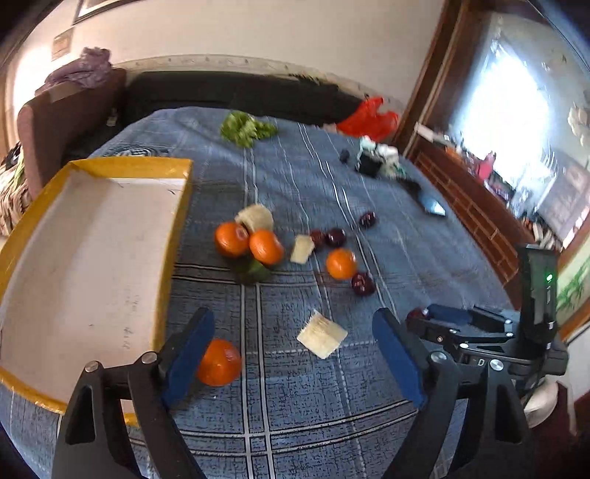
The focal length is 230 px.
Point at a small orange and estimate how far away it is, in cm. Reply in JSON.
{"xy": [220, 366], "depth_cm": 13.1}
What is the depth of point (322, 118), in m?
1.385
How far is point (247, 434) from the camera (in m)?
0.119
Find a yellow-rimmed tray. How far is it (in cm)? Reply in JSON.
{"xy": [113, 260], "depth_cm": 18.3}
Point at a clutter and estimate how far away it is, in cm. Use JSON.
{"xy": [322, 336], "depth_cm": 17.1}
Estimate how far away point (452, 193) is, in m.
0.967
